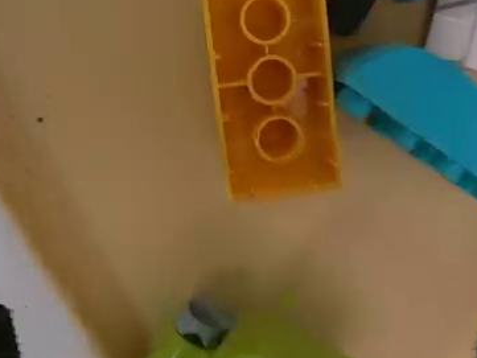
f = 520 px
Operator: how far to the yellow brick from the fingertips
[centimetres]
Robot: roughly 7.6 centimeters
